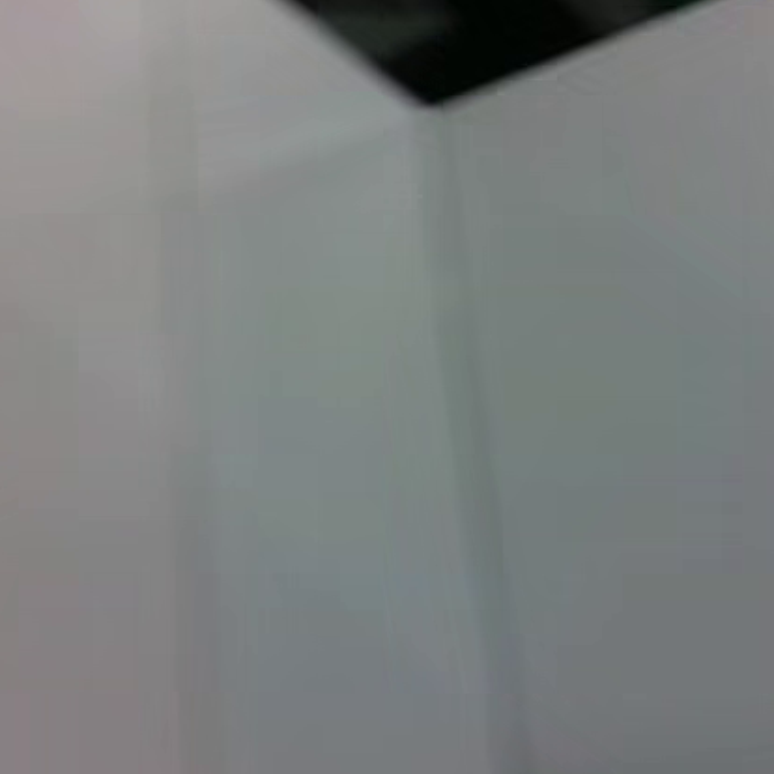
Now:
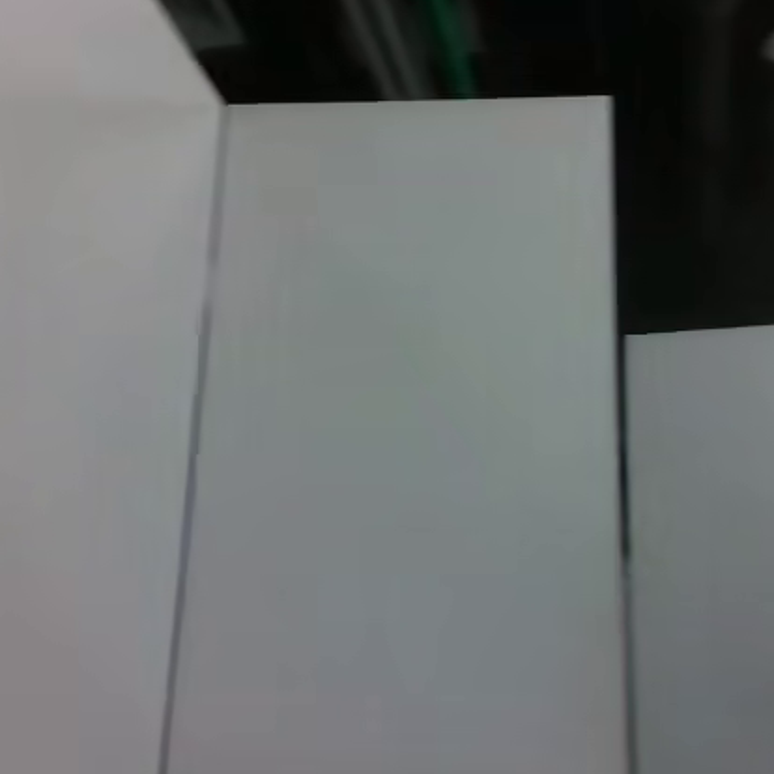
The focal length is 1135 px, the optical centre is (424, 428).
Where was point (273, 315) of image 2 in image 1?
[524, 295]
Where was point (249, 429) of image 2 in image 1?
[532, 411]
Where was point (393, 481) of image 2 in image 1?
[687, 426]
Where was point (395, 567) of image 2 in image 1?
[712, 511]
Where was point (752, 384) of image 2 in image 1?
out of view
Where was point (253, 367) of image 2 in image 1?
[519, 351]
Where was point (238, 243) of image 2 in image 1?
[473, 236]
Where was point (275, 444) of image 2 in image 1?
[560, 419]
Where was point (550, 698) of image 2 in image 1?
out of view
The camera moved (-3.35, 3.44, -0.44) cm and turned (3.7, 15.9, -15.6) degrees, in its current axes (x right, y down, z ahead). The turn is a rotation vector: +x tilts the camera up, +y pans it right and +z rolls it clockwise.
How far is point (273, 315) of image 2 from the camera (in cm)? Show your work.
Same point in image 1: (524, 295)
Lens distortion: small
Without the rotation = (524, 295) rotated by (-3.7, -15.9, 15.6) degrees = (233, 356)
Disparity in y = 356 − 315 = 41 px
Pixels from centre = 356 − 428 = -72 px
Depth = (focal length × move down − pixels from centre × move ahead) ÷ disparity = (1135 × 3.44 − (-72) × (-0.44)) ÷ 41 = (3904.4 − 31.68) ÷ 41 = 3872.72 ÷ 41 = 94.5 cm
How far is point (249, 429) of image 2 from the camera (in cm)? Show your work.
Same point in image 1: (532, 411)
Lens distortion: small
Without the rotation = (532, 411) rotated by (-3.7, -15.9, 15.6) degrees = (209, 471)
Disparity in y = 471 − 429 = 42 px
Pixels from centre = 471 − 428 = 43 px
Depth = (focal length × move down − pixels from centre × move ahead) ÷ disparity = (1135 × 3.44 − 43 × (-0.44)) ÷ 42 = (3904.4 − (-18.92)) ÷ 42 = 3923.32 ÷ 42 = 93.4 cm
